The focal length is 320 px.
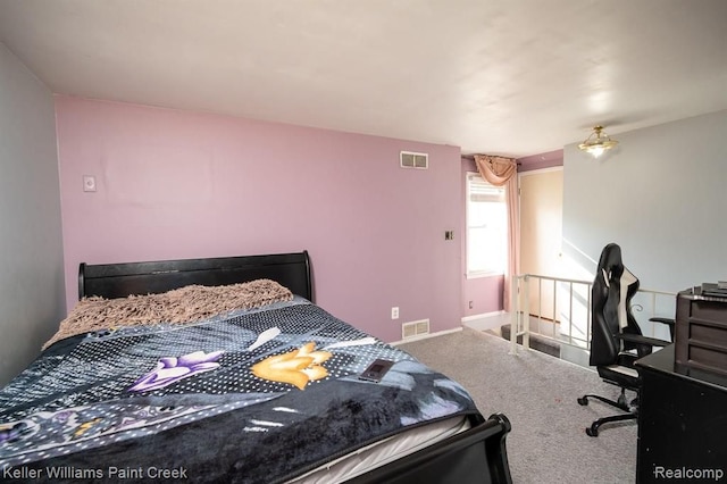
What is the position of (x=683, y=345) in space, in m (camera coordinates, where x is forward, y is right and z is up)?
(1.30, 1.28, -0.42)

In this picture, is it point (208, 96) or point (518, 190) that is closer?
point (208, 96)

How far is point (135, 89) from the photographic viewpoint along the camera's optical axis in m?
2.14

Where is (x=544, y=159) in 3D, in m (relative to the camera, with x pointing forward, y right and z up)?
(4.57, 2.55, 1.16)

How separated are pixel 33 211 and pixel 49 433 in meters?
1.57

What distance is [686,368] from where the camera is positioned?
50.2 inches

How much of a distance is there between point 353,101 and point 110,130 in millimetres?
1761

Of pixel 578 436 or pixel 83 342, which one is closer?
pixel 83 342

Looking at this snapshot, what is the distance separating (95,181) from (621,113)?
166 inches

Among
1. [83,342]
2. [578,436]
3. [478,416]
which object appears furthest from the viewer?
[578,436]

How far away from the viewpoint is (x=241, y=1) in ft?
4.38

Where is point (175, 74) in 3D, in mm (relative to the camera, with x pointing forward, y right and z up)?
(1959, -1135, 1011)

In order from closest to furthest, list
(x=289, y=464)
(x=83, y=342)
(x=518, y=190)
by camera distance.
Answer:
1. (x=289, y=464)
2. (x=83, y=342)
3. (x=518, y=190)

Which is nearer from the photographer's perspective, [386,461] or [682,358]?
[386,461]

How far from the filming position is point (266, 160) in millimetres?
2844

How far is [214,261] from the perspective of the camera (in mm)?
2586

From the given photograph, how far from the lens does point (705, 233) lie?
9.55 ft

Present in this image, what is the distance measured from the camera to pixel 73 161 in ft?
7.38

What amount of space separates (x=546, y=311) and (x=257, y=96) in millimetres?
4627

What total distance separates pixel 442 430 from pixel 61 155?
2866mm

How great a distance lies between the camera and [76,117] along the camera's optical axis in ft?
7.37

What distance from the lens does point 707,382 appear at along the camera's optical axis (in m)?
1.18

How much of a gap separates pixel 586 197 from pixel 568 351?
6.17ft
